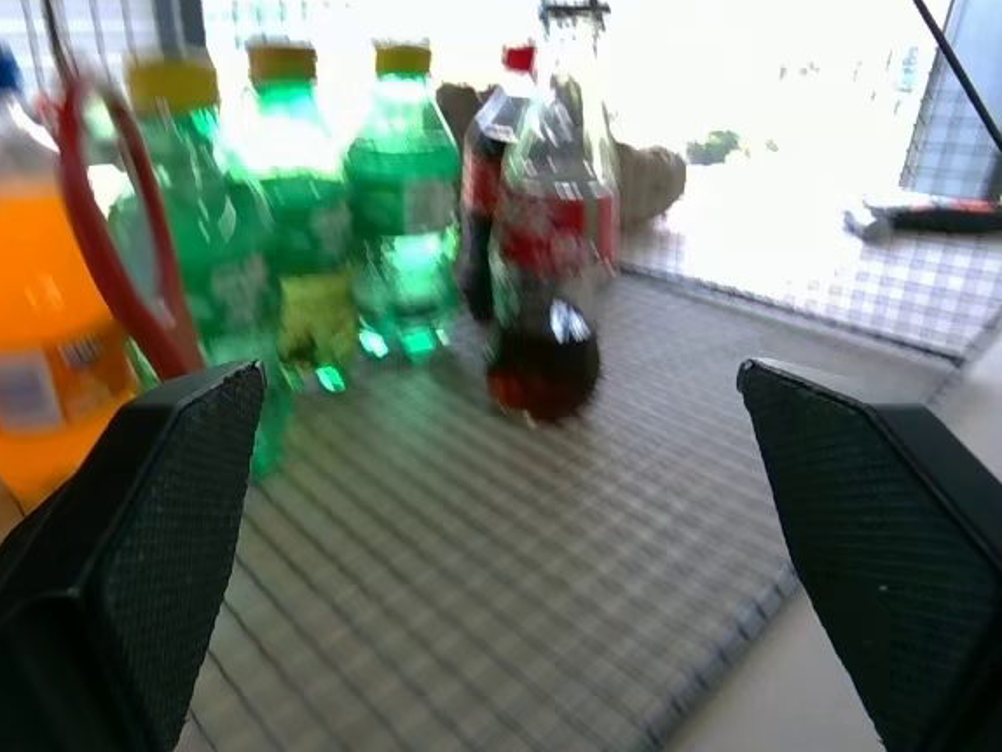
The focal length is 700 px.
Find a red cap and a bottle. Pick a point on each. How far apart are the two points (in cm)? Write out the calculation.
Red cap: at (519, 54), depth ~ 31.2 cm
Bottle: at (402, 157), depth ~ 33.4 cm
Offset across the image ~ 6.8 cm
Depth offset = 33.4 - 31.2 = 2.2 cm
Straight-line distance = sqrt(offset across the image**2 + depth offset**2) = sqrt(6.8**2 + 2.2**2) = 7.1 cm
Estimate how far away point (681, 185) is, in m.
0.588
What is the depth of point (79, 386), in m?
0.246
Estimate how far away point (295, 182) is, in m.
0.296
